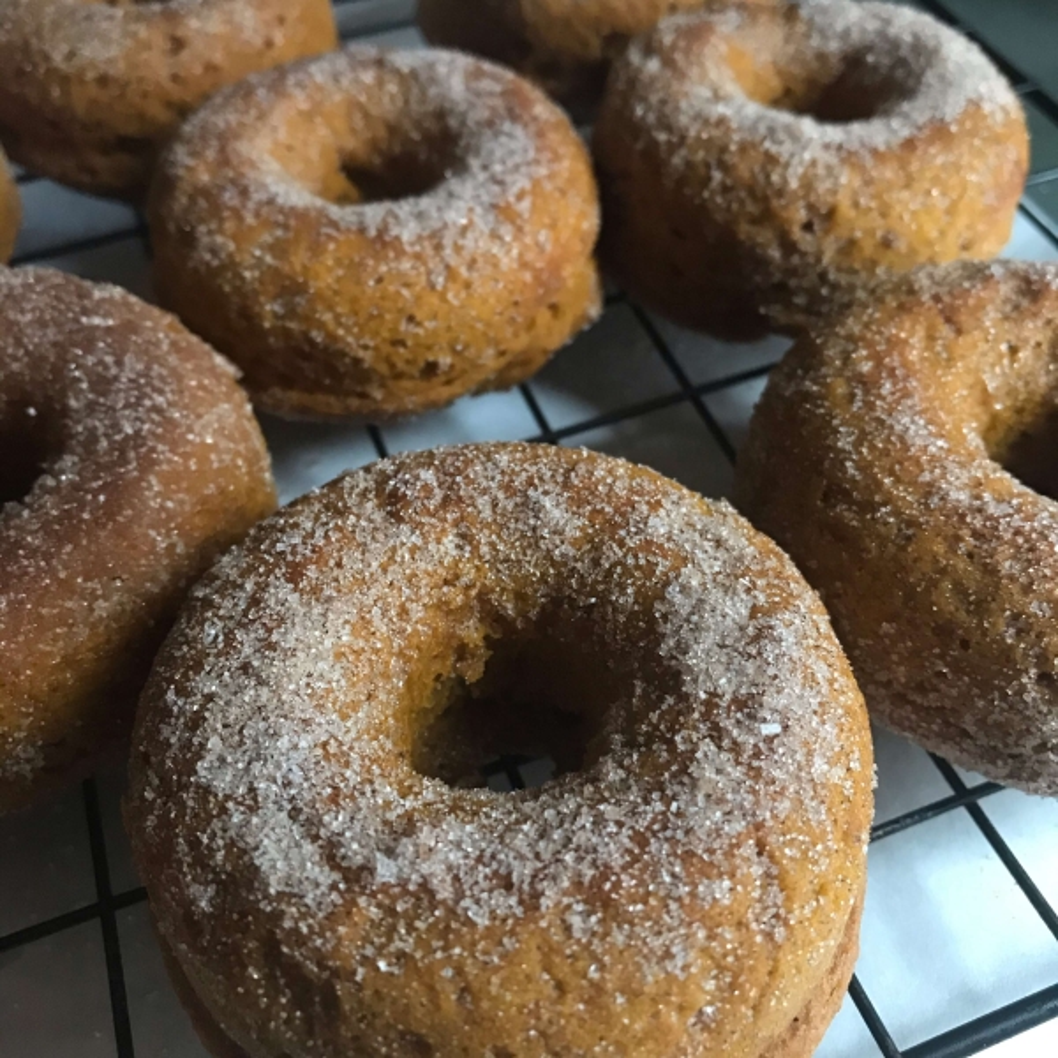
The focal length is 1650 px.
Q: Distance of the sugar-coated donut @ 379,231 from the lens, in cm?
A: ~28.5 cm
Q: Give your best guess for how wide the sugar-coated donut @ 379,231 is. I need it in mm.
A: ~79 mm
